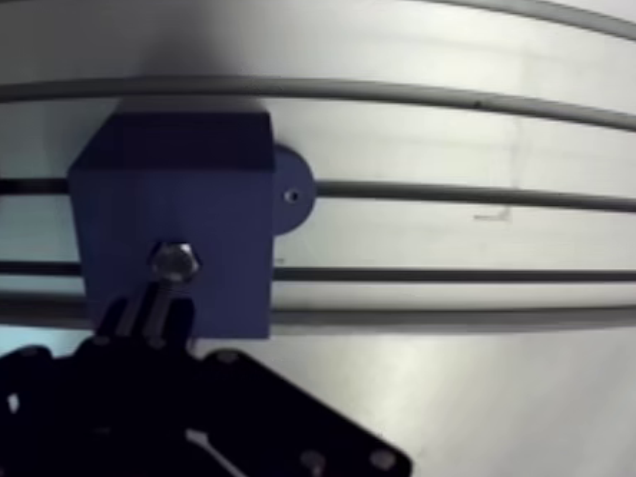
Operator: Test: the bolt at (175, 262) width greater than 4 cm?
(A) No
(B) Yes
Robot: A
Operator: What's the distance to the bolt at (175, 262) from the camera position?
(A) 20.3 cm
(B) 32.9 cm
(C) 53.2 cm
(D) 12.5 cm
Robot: A
